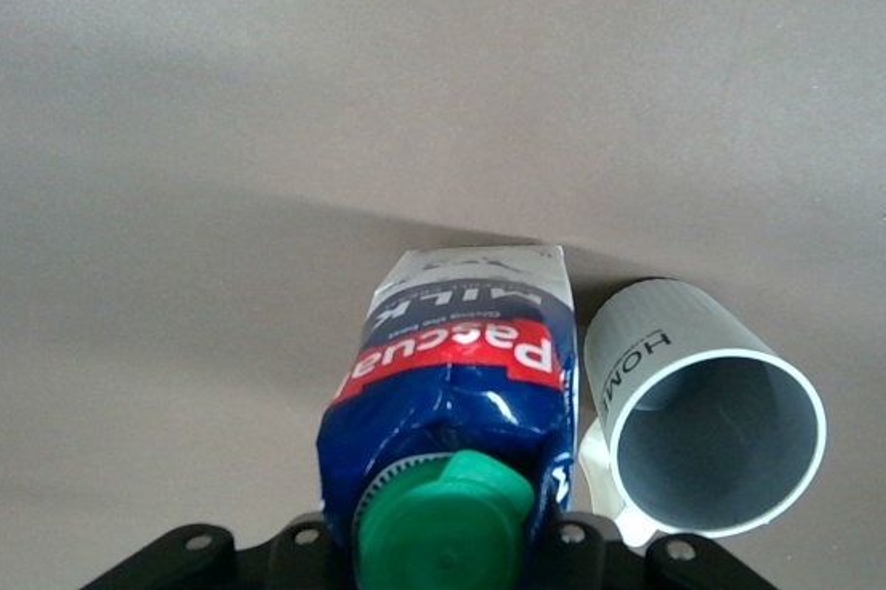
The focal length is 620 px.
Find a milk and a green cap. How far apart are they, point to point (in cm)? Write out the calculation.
Milk: at (454, 414), depth ≈ 11.6 cm
Green cap: at (444, 547), depth ≈ 10.7 cm
Offset across the image ≈ 2.1 cm
Depth offset = 11.6 − 10.7 = 0.9 cm
Distance = √(offset across the image² + depth offset²) = √(2.1² + 0.9²) = 2.3 cm
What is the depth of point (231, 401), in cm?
32.7
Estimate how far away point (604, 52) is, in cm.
28.0
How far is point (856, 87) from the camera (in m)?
0.287
